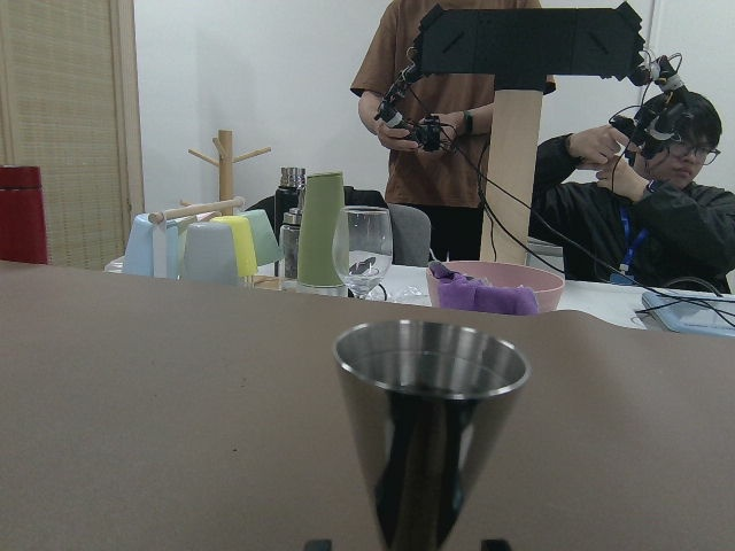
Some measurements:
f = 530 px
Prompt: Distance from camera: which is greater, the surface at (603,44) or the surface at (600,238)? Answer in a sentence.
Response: Of the surface at (603,44) and the surface at (600,238), the one farther from the camera is the surface at (600,238).

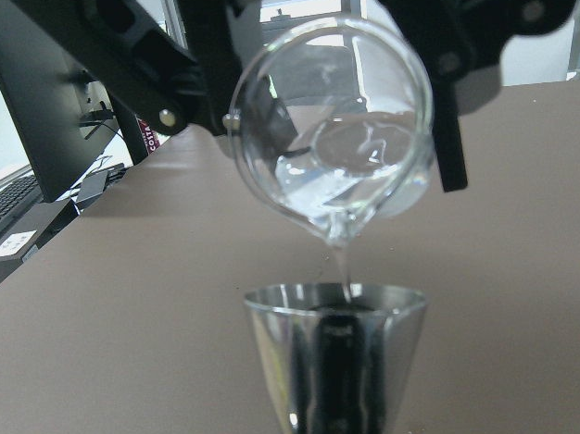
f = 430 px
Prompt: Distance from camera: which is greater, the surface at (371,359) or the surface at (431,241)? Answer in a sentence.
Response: Of the surface at (371,359) and the surface at (431,241), the one farther from the camera is the surface at (431,241).

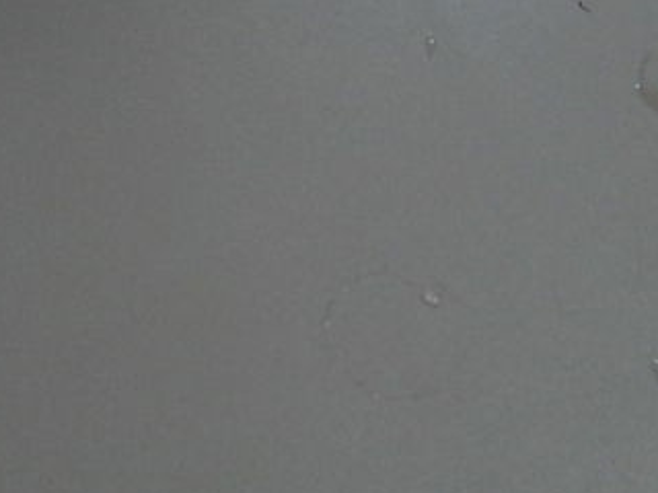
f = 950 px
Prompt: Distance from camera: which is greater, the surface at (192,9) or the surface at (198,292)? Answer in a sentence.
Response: Of the surface at (192,9) and the surface at (198,292), the one farther from the camera is the surface at (192,9).

